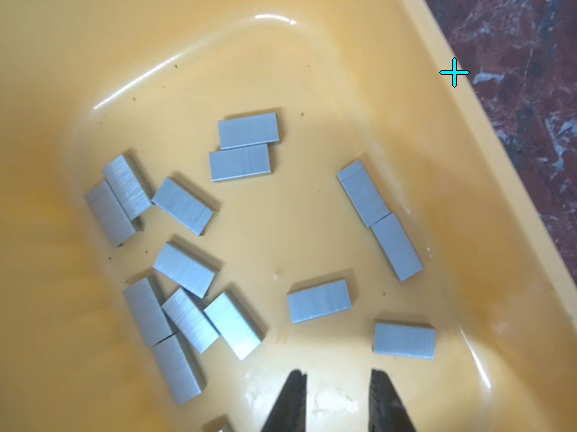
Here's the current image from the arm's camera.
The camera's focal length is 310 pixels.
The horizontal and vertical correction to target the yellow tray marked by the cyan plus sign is 3.4 cm right and 8.0 cm up.
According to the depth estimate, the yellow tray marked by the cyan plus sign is 8.4 cm from the camera.
